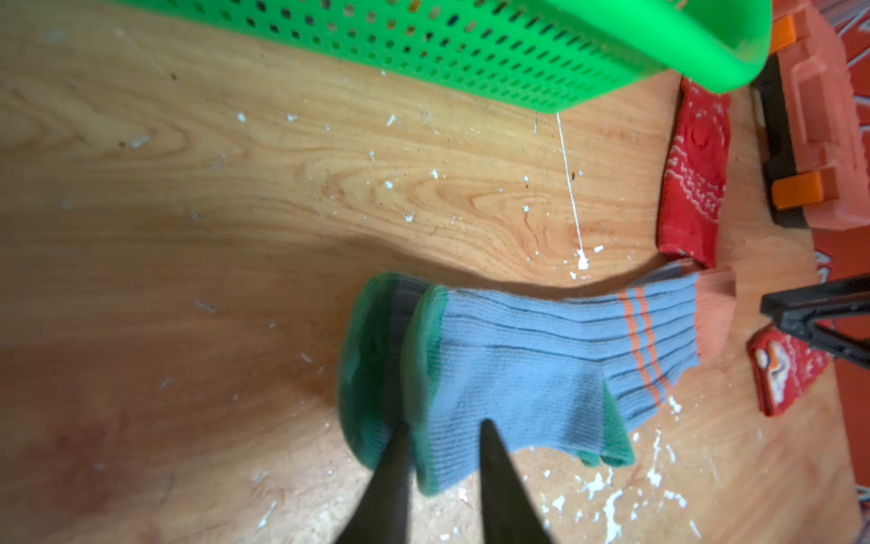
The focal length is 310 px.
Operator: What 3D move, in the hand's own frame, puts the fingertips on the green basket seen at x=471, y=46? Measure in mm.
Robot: 12 to the right; 105 up; 85 forward
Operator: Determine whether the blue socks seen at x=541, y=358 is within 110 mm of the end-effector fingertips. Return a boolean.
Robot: True
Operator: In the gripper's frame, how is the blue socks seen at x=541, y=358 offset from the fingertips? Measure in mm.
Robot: 53 to the right; 26 down; 59 forward
